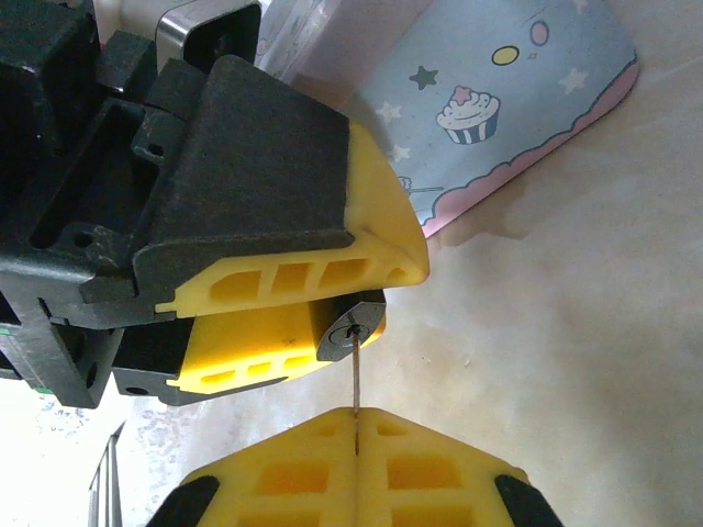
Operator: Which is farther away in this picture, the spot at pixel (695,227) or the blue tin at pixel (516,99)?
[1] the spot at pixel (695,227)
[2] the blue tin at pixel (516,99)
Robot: [2] the blue tin at pixel (516,99)
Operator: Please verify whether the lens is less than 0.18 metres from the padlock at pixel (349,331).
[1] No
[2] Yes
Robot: [2] Yes
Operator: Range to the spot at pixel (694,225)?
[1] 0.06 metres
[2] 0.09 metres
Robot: [2] 0.09 metres
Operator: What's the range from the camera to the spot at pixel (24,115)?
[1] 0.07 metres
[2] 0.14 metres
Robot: [1] 0.07 metres
